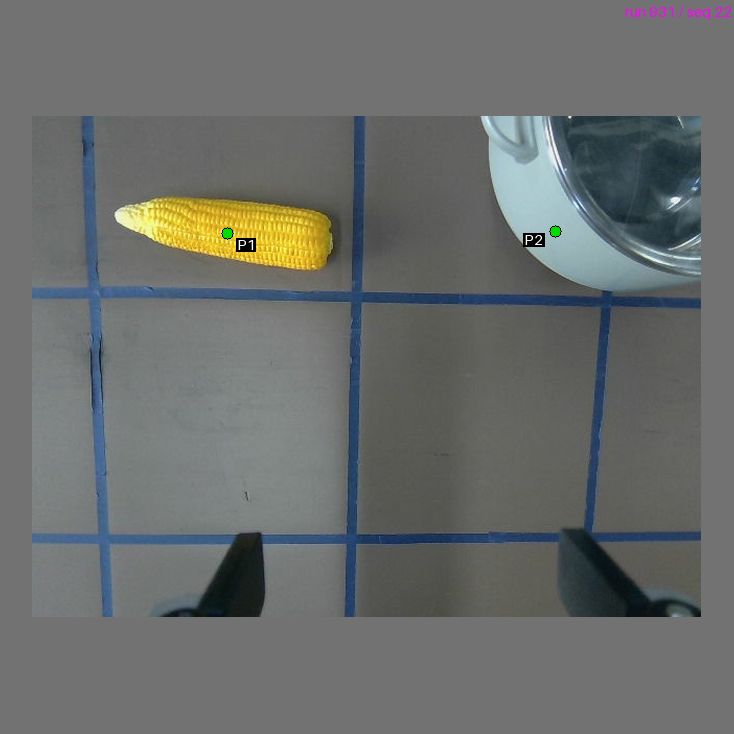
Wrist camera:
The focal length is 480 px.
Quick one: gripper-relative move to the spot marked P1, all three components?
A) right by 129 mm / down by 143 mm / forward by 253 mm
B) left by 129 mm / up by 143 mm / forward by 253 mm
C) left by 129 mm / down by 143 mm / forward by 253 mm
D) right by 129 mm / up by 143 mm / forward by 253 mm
B

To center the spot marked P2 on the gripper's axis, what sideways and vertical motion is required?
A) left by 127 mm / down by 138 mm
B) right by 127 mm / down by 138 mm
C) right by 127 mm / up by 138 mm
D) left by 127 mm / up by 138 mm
C

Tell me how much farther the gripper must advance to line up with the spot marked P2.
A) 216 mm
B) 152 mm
A

